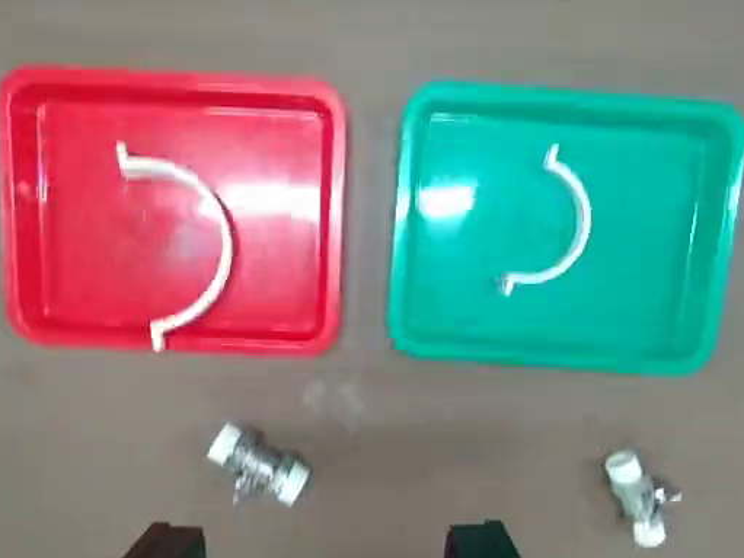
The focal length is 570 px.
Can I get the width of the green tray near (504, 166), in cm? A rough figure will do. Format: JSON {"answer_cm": 33}
